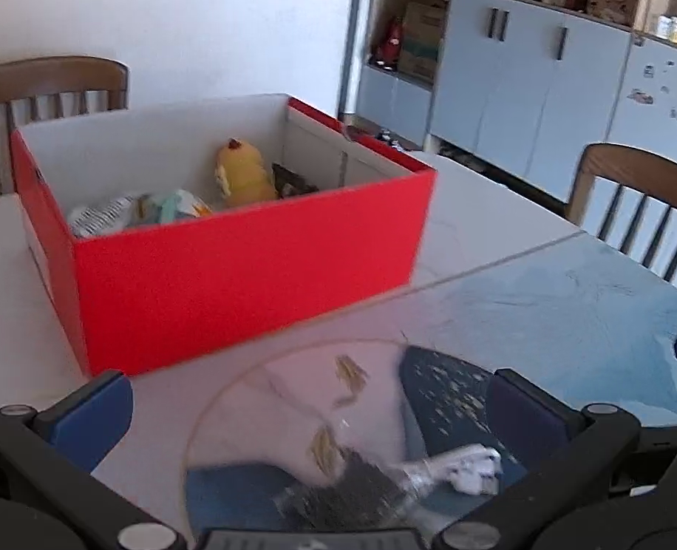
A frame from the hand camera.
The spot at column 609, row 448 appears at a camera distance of 0.08m.
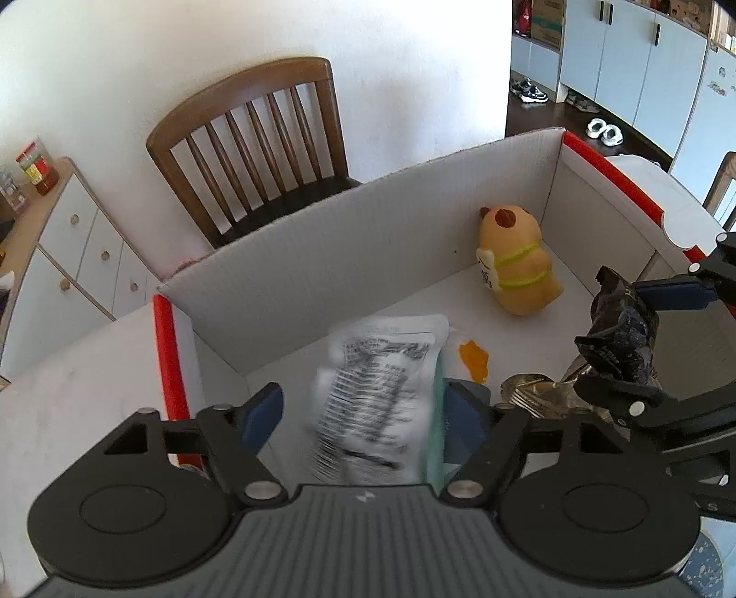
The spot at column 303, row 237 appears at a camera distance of 0.17m.
